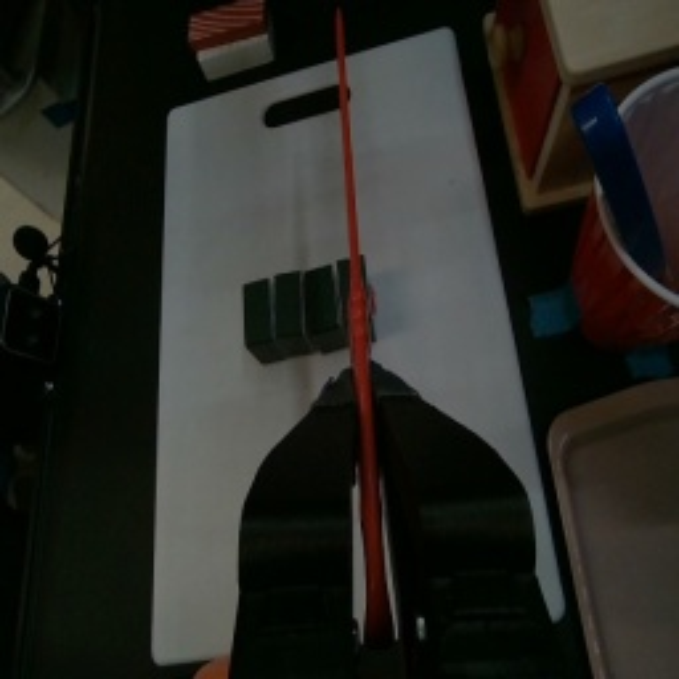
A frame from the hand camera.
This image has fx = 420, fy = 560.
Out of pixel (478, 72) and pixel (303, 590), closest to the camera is pixel (303, 590).
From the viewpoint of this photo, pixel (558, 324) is 298 millimetres away.
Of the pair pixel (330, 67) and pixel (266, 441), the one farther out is pixel (330, 67).
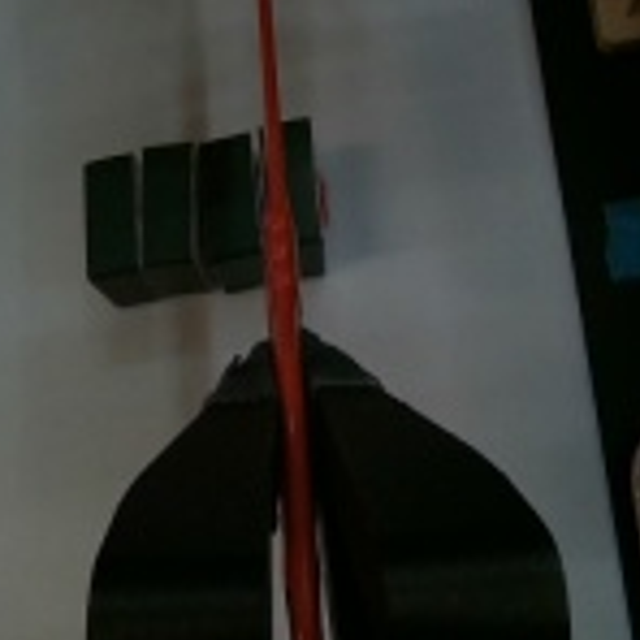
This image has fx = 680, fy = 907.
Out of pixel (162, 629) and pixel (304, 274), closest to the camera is pixel (162, 629).
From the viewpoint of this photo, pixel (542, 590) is 75 millimetres away.
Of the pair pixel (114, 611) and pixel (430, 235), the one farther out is pixel (430, 235).
